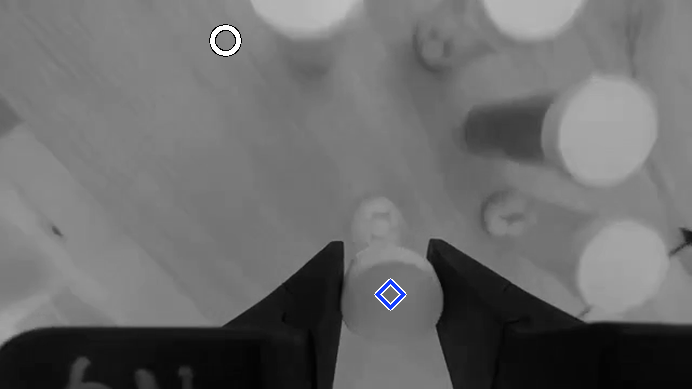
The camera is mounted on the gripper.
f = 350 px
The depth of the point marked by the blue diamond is 0.09 m.
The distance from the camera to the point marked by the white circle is 0.13 m.
